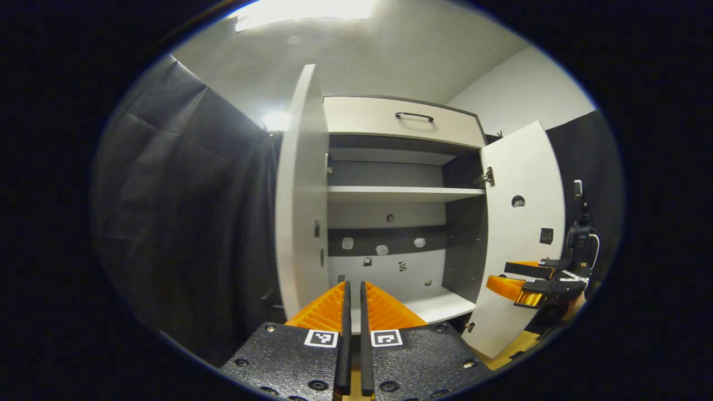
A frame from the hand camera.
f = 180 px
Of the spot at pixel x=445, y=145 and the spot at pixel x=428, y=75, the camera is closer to the spot at pixel x=445, y=145.
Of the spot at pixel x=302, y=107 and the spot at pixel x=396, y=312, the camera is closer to the spot at pixel x=396, y=312.
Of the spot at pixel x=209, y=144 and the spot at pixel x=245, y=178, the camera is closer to the spot at pixel x=209, y=144.
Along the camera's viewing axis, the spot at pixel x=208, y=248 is 491 millimetres out.
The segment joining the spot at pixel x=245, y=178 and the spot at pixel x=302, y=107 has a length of 831 millimetres.
